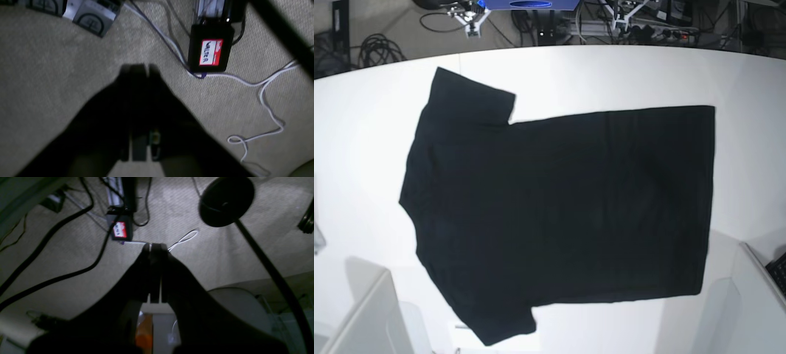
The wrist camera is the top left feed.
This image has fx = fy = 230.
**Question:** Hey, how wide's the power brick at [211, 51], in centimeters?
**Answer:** approx. 10.5 centimeters

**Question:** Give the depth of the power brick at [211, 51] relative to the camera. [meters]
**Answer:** approx. 0.584 meters

